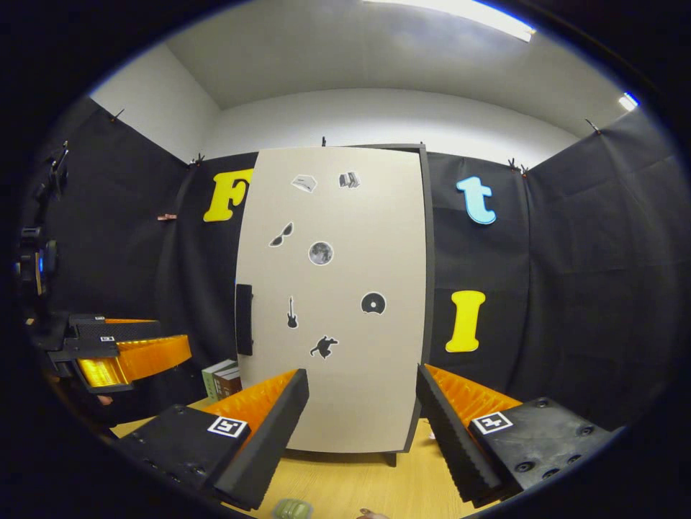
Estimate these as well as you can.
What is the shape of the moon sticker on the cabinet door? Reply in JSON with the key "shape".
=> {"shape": "round"}
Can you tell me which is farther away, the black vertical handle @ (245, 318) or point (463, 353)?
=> point (463, 353)
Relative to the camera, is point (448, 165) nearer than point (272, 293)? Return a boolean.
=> false
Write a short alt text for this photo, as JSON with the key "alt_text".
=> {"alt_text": "Fisheye view of a pale cabinet door decorated with stickers, with black curtains and colourful letters on either side and robot grippers in front"}
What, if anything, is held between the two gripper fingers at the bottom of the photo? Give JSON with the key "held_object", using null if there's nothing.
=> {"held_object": null}
